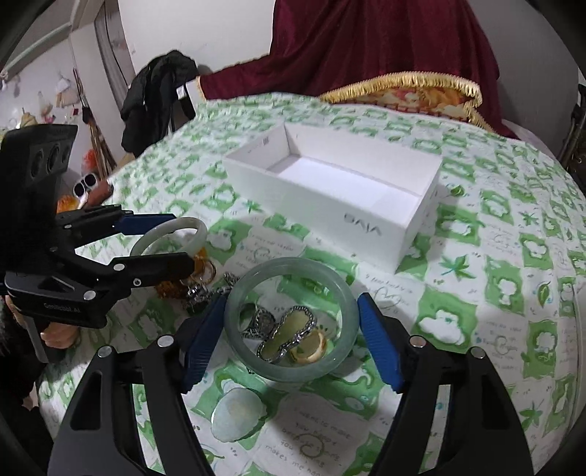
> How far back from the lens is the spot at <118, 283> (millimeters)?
~94 millimeters.
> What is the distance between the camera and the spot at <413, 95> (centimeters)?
~32.7 centimeters.
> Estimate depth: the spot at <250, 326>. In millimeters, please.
~128 millimeters.
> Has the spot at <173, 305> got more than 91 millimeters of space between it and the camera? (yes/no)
Yes.
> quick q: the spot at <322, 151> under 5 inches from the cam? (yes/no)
No.
